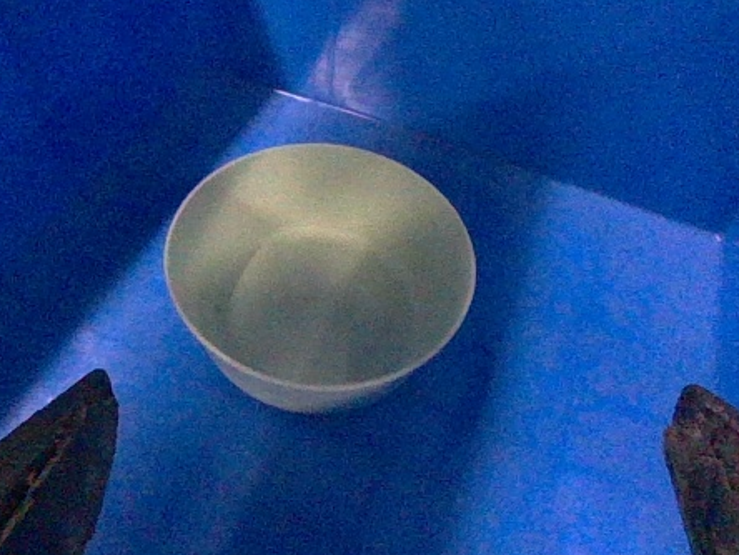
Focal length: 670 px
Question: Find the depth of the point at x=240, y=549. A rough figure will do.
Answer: 23 cm

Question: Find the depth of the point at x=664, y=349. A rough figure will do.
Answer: 31 cm

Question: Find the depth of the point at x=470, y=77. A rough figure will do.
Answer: 34 cm

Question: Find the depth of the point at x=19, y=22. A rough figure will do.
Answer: 24 cm

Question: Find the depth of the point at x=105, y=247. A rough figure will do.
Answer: 30 cm

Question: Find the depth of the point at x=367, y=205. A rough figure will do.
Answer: 30 cm

